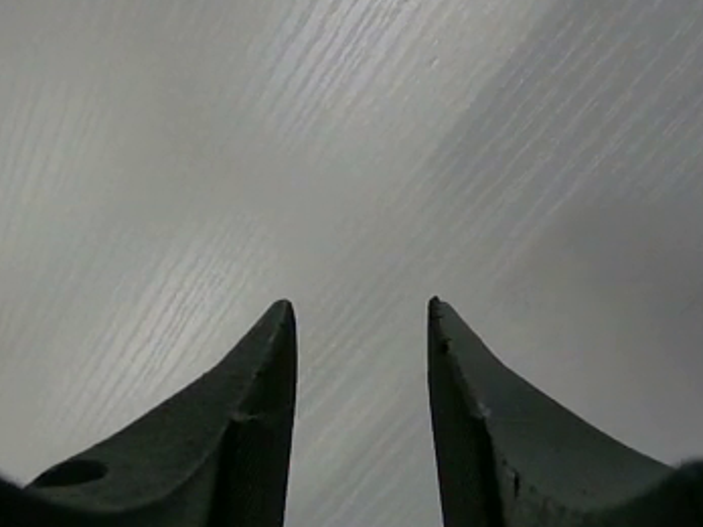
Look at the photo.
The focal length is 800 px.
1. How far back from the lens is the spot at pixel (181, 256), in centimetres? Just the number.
24.9
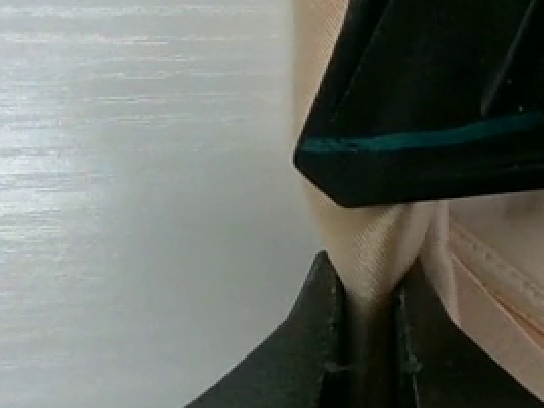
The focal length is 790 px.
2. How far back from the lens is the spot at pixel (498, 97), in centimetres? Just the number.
9.4
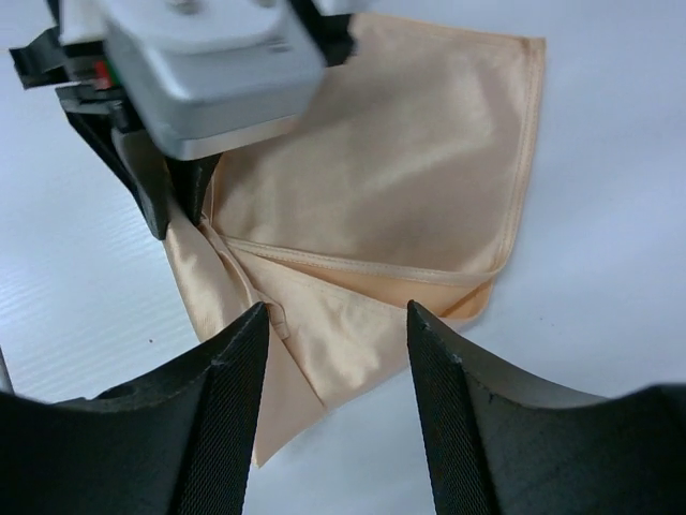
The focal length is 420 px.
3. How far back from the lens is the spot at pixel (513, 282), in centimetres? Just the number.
25.0
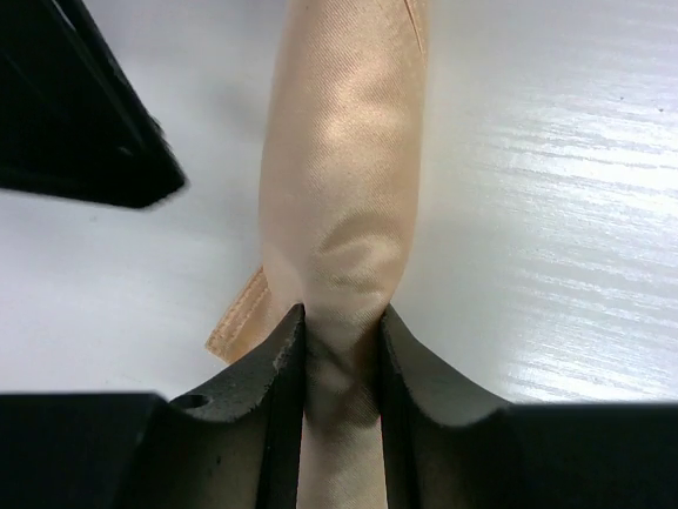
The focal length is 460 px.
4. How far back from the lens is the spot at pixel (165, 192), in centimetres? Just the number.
10.0
